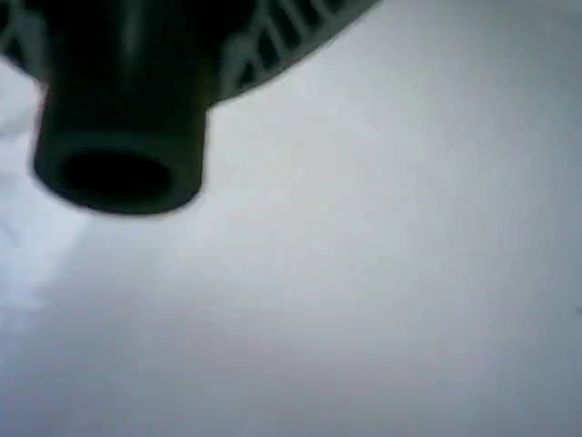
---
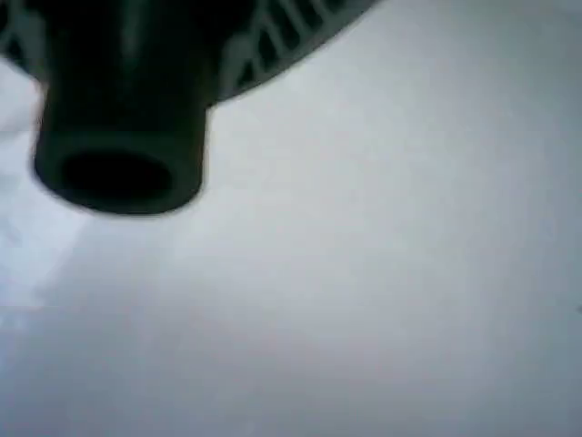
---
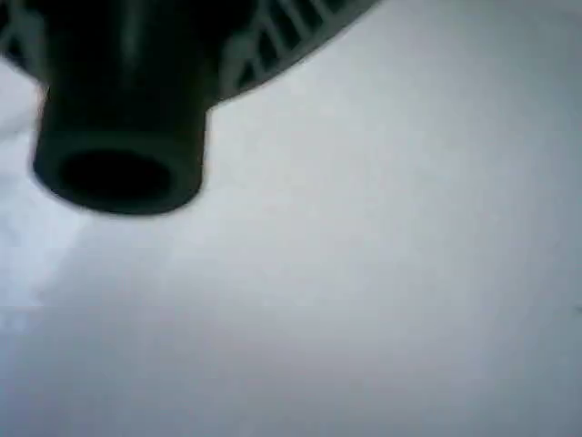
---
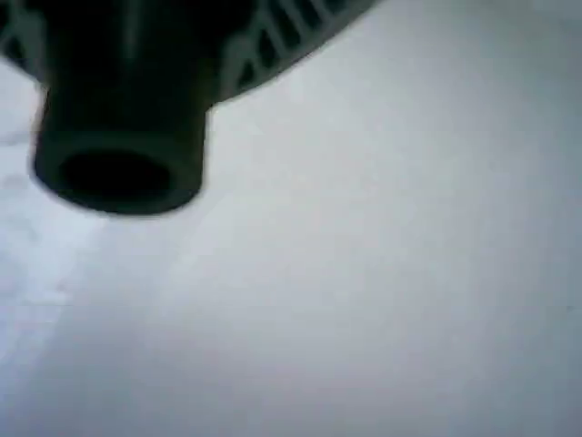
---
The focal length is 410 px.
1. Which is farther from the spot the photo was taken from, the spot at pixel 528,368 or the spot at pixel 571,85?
The spot at pixel 528,368.
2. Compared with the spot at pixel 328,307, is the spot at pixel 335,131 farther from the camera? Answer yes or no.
No.
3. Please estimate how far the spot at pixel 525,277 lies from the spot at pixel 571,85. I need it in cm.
Approx. 9 centimetres.
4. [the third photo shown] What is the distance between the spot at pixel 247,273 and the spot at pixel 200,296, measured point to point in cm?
Approx. 3 centimetres.
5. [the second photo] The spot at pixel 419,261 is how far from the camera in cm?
Approx. 19 centimetres.
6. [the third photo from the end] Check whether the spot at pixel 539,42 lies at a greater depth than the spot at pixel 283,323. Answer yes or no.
No.
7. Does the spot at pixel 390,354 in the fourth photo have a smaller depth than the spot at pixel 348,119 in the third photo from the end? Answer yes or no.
No.
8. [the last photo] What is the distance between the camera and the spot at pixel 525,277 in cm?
Approx. 20 centimetres.
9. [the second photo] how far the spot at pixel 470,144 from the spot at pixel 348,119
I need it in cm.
Approx. 5 centimetres.
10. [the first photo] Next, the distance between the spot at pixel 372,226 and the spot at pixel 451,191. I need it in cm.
Approx. 4 centimetres.
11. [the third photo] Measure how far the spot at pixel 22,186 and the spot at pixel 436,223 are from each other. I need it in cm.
Approx. 18 centimetres.
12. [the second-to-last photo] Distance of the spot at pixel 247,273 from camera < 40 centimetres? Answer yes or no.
Yes.
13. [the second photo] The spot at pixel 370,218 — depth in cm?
Approx. 18 centimetres.
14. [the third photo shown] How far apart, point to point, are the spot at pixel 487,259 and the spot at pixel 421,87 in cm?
Approx. 9 centimetres.
